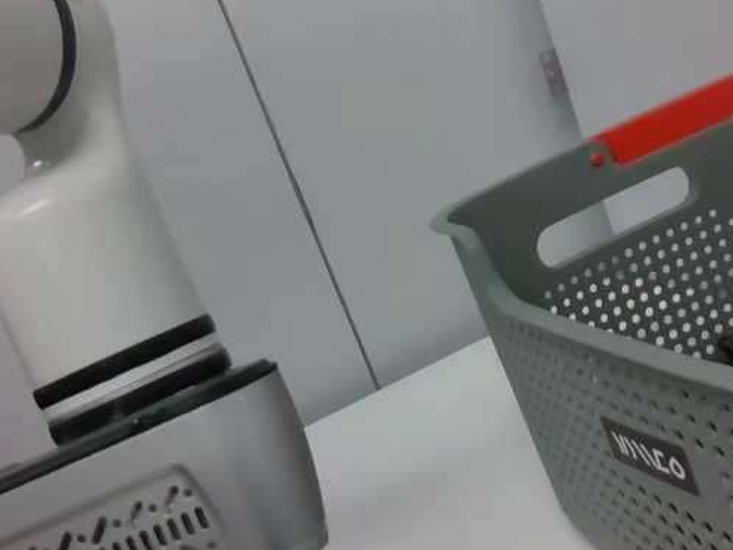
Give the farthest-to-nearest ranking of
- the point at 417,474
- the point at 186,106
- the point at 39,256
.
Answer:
1. the point at 186,106
2. the point at 417,474
3. the point at 39,256

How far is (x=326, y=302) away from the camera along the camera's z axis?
805 mm

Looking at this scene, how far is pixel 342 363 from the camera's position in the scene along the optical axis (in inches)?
32.28

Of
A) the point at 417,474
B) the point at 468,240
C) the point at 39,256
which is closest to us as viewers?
the point at 39,256

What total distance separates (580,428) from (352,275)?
0.409 m

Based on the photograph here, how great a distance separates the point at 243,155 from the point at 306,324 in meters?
0.163

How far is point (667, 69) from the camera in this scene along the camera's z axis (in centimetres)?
72.2

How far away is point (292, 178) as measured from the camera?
2.539 feet

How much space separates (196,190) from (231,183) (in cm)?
3.1

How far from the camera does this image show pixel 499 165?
0.822 metres

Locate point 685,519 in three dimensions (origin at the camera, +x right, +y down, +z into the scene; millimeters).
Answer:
(126, 97, 361)

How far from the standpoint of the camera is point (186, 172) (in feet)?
2.454

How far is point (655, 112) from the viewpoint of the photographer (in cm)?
53.7

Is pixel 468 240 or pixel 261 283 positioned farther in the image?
pixel 261 283

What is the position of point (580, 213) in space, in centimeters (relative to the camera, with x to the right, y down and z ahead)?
(20.4, -5.9, 85.6)

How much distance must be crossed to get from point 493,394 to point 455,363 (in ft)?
0.300

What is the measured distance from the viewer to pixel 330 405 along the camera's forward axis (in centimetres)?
82.4

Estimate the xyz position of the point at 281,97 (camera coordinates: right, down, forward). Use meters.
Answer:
(-0.072, -0.152, 0.756)

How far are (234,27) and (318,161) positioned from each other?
0.132 m

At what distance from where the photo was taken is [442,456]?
2.110 feet

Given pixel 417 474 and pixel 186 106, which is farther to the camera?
pixel 186 106

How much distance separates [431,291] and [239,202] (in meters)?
0.199

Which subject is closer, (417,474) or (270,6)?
(417,474)
